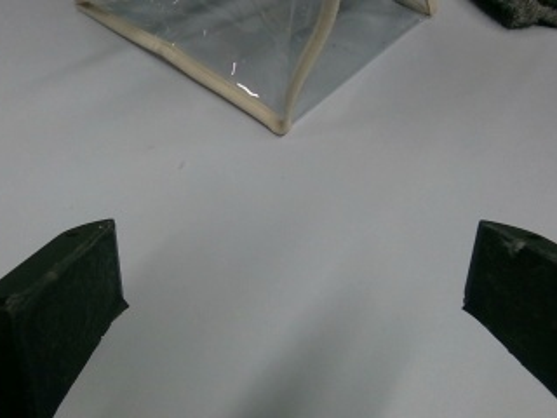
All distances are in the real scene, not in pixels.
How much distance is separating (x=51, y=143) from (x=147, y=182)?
0.062 metres

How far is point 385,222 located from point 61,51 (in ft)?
0.813

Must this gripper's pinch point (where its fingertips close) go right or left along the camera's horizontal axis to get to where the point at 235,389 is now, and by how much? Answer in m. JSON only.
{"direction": "left", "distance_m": 0.021}

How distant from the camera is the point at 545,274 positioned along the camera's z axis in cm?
6.7

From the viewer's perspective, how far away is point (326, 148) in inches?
9.68

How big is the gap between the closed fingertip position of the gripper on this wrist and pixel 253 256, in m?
0.082

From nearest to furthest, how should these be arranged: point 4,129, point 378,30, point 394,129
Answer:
point 4,129 → point 394,129 → point 378,30

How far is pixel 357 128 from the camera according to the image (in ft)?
0.862

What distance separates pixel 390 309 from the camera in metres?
0.188

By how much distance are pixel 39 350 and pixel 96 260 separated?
0.072 feet

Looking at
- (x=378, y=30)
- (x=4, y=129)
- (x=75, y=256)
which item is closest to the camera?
(x=75, y=256)

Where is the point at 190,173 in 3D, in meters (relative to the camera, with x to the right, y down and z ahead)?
(-0.051, -0.021, 0.216)

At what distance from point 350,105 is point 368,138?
0.108ft

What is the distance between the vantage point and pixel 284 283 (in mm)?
187

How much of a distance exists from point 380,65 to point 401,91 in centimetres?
3.2

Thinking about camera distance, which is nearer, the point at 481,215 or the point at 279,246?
the point at 279,246

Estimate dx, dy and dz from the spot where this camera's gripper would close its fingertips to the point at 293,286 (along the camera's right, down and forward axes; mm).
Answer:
(3, 31, 73)

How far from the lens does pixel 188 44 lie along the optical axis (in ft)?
0.933

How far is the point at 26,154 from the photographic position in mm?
204

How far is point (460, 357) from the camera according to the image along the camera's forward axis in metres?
0.179

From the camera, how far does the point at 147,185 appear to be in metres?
0.206

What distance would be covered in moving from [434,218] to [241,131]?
12.9 centimetres

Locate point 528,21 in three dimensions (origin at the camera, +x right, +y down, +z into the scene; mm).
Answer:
(244, -183, 380)

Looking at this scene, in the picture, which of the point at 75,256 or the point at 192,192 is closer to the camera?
the point at 75,256

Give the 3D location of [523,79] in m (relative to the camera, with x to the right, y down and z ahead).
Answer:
(0.209, -0.111, 0.332)

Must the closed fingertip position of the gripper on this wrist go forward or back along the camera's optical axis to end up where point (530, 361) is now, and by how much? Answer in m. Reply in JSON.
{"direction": "back", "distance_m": 0.042}

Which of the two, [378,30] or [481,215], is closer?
[481,215]
